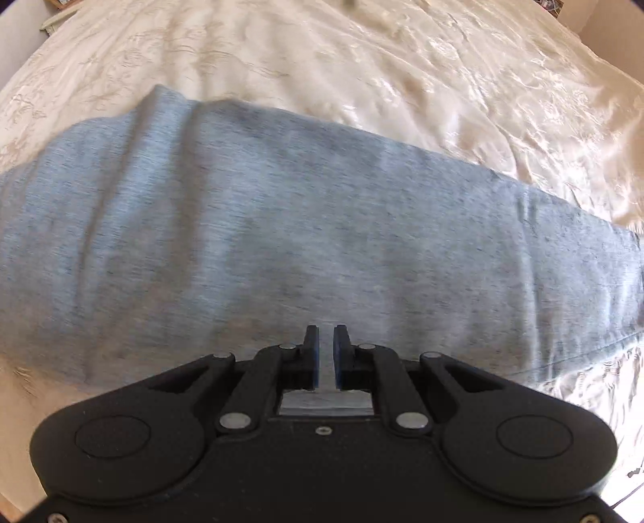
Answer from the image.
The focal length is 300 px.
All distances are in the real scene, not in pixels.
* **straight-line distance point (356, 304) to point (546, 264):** 16.9cm
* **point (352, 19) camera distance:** 32.4cm
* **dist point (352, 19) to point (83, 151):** 37.7cm
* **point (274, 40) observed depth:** 28.1cm
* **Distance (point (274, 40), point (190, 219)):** 25.4cm
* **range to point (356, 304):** 18.2cm
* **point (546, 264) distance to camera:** 20.4cm
